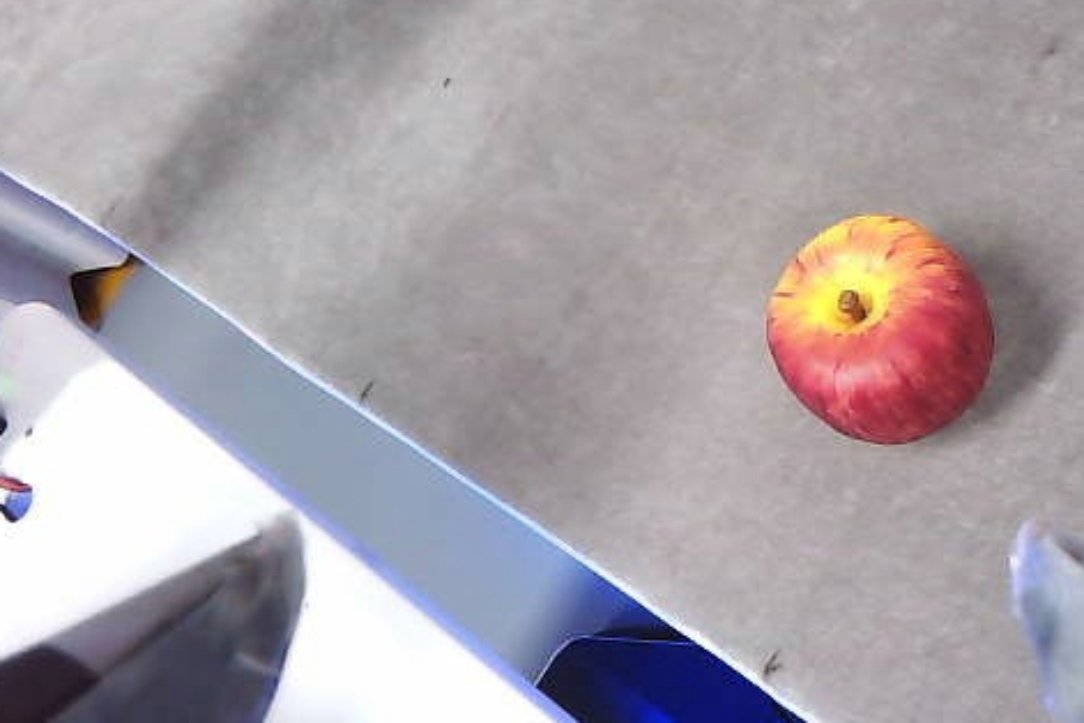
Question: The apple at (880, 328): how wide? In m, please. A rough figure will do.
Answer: 0.07 meters.

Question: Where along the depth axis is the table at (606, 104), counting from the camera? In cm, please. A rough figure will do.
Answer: 46 centimeters.

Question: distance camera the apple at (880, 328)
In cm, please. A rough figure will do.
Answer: 31 centimeters.

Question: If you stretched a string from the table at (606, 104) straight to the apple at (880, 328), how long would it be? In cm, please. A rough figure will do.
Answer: 20 centimeters.

